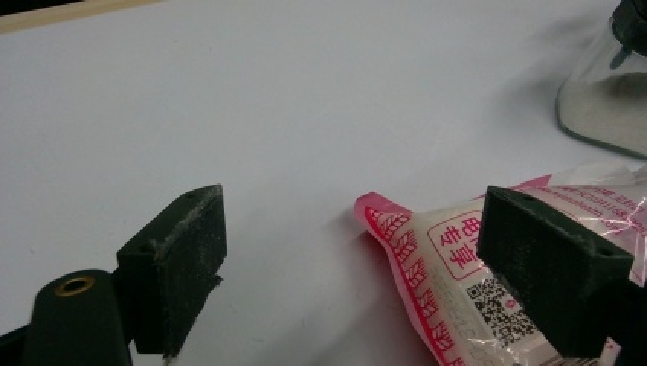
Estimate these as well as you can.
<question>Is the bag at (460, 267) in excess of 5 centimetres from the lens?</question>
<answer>yep</answer>
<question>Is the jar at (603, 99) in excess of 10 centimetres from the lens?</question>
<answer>yep</answer>
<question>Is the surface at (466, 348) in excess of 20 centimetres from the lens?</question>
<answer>nope</answer>
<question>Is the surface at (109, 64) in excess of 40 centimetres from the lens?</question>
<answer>nope</answer>
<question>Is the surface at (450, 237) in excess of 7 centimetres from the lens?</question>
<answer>yep</answer>
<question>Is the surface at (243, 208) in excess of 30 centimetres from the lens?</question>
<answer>nope</answer>
